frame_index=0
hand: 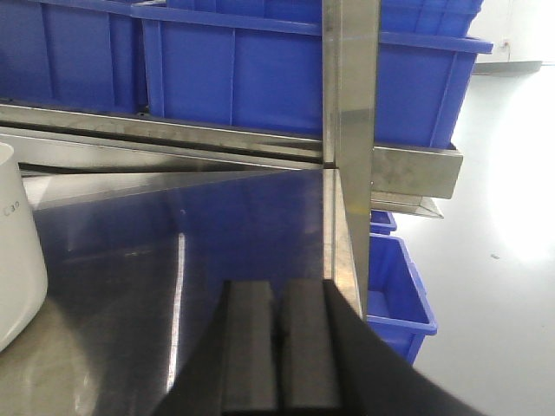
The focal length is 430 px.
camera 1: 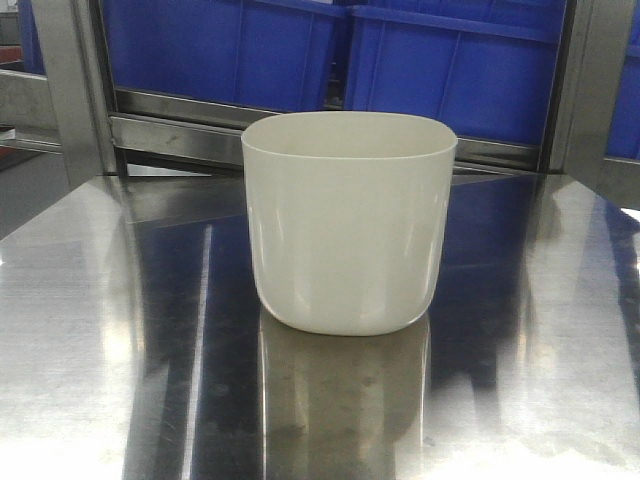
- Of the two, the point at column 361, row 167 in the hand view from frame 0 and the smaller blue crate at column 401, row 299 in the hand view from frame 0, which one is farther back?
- the smaller blue crate at column 401, row 299 in the hand view from frame 0
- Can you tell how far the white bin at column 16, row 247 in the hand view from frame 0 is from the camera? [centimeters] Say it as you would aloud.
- twenty-seven centimetres
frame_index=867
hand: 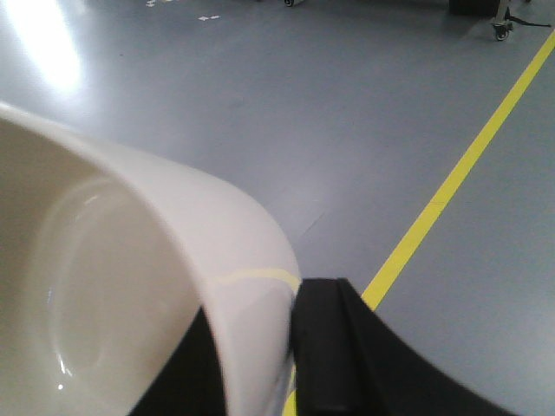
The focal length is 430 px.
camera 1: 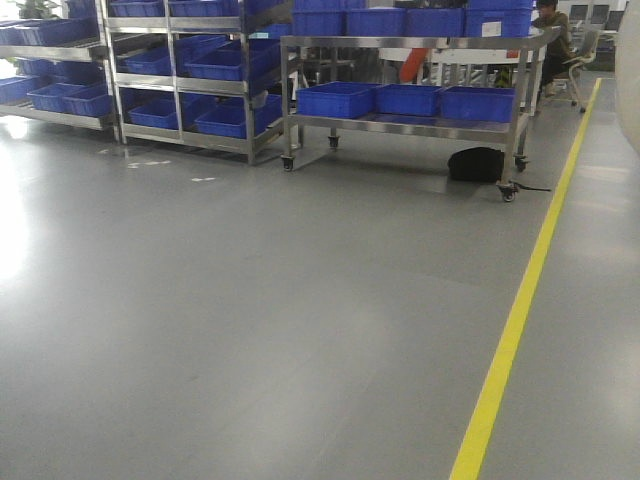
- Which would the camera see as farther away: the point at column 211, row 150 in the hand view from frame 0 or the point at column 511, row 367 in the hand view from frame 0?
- the point at column 511, row 367 in the hand view from frame 0
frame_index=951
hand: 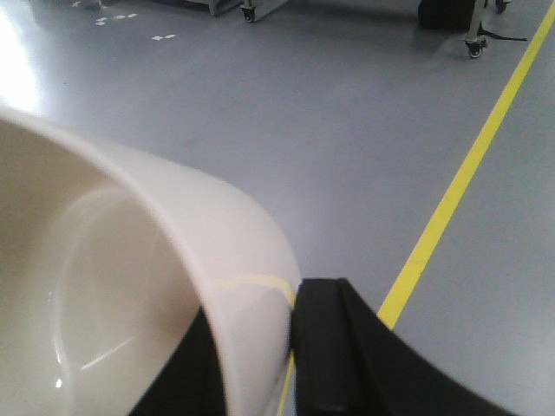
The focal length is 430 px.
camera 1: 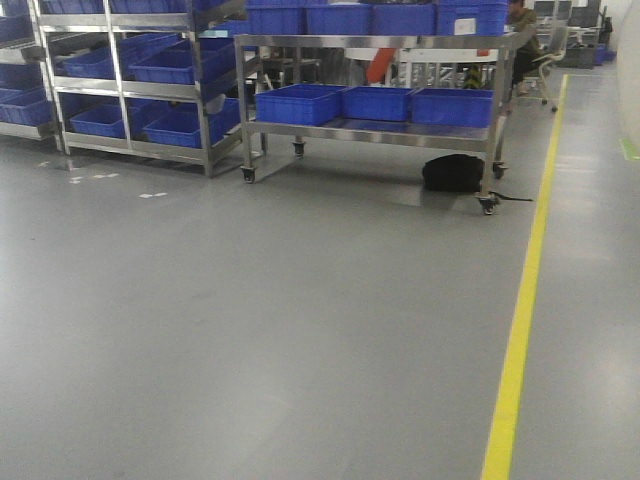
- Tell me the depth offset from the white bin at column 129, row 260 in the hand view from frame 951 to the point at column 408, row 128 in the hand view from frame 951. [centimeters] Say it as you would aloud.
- one hundred sixty centimetres
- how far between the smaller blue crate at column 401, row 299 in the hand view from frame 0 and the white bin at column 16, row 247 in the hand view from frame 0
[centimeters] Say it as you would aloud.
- ninety-five centimetres
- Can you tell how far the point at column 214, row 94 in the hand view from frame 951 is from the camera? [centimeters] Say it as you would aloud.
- two hundred six centimetres
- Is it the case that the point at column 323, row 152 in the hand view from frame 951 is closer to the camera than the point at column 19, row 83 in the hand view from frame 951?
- yes
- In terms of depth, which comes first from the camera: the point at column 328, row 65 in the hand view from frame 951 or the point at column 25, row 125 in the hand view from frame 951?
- the point at column 25, row 125 in the hand view from frame 951
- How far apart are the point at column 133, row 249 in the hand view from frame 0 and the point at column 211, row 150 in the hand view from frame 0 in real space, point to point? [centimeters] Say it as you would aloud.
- twenty-three centimetres
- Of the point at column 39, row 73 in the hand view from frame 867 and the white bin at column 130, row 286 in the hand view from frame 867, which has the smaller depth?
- the white bin at column 130, row 286 in the hand view from frame 867
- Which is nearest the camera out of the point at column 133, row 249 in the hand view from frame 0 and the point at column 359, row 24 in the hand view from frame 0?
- the point at column 133, row 249 in the hand view from frame 0
